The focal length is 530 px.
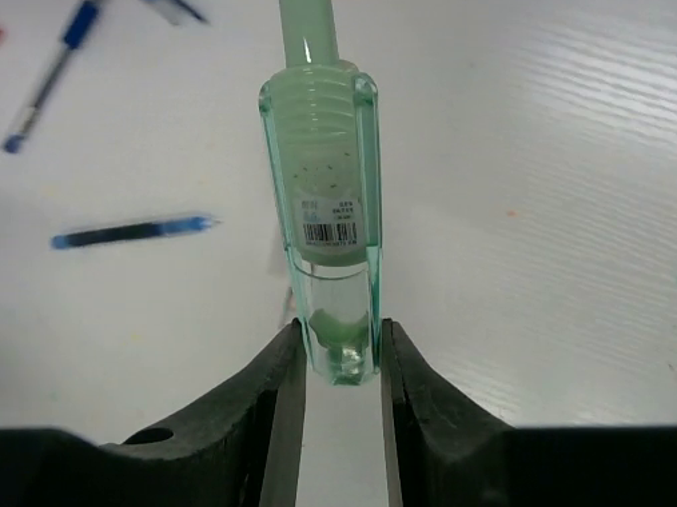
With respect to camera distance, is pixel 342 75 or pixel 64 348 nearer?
pixel 342 75

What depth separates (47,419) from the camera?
376 mm

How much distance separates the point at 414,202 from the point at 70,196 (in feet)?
0.74

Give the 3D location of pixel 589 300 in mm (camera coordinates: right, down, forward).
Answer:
(121, 23, 247)

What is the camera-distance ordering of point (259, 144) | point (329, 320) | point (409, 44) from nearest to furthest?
point (329, 320) < point (409, 44) < point (259, 144)

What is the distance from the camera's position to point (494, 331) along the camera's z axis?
0.865 feet

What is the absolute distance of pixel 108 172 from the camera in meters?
0.33

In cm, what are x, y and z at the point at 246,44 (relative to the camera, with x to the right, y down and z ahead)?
(-5.0, -11.4, 29.2)

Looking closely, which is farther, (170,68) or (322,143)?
(170,68)

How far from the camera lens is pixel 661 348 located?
0.24 m

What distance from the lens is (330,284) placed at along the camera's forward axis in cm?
13.5

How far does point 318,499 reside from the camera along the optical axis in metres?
0.31

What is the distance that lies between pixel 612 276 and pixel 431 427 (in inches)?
8.04

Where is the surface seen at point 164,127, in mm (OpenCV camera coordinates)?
(-102, -74, 316)

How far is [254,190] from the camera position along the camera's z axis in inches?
11.84

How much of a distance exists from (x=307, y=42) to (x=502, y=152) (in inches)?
6.36

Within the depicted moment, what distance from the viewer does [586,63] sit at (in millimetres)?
237

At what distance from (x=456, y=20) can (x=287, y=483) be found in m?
0.23

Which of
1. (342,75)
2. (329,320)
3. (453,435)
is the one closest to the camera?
(453,435)

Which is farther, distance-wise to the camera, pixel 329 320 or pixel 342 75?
pixel 329 320

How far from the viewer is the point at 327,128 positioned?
0.12 meters

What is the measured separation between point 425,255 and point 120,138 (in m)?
0.20

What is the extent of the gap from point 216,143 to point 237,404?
24.0 cm
